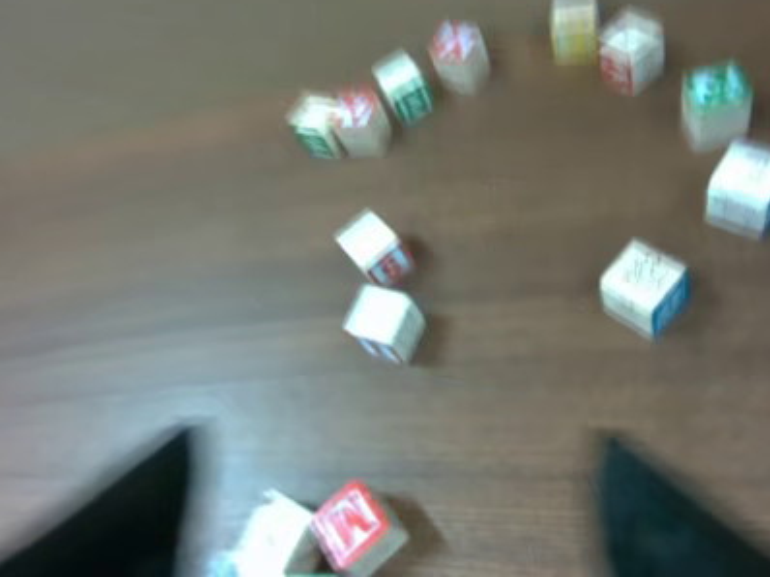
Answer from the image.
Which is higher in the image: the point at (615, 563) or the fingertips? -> the fingertips
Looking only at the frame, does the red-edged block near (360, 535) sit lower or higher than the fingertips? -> lower
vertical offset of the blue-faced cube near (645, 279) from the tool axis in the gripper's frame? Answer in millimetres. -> down by 81 millimeters
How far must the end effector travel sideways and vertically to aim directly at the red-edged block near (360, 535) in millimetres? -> left by 17 millimeters; down by 177 millimeters
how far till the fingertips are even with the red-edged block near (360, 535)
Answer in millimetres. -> 131 millimeters
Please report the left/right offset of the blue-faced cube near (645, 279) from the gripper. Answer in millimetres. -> right by 121 millimeters
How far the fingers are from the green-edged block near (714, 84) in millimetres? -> 344 millimeters
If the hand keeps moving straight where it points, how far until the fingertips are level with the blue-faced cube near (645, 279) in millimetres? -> 199 millimeters
